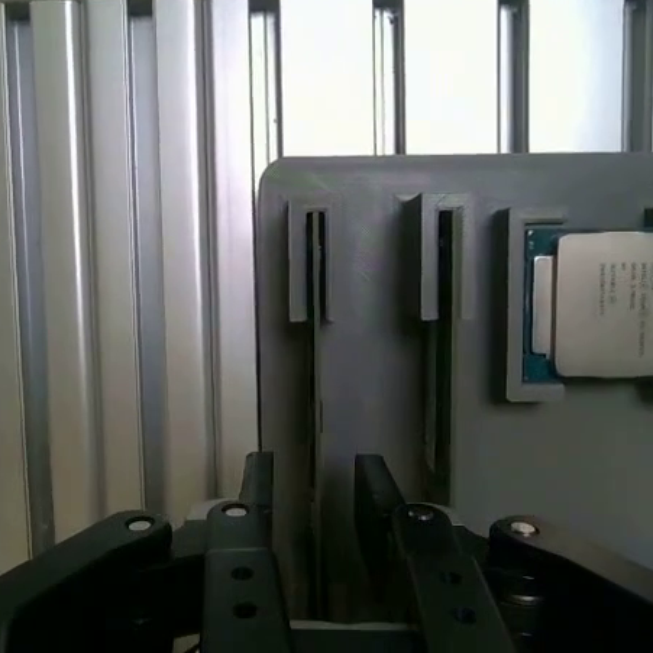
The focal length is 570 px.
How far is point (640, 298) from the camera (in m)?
0.163
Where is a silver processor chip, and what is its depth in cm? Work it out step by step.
Position in the image: (620, 284)
Edge pixels: (618, 377), (621, 232)
Apparent span = √((621 − 618)² + (377 − 232)²) = 145 px
Physical span ≈ 4.2 cm
Distance from the camera = focal length × physical span / apparent span = 570 × 4.2 / 145 = 16.5 cm
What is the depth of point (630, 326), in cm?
16.4
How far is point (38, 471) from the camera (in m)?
0.193
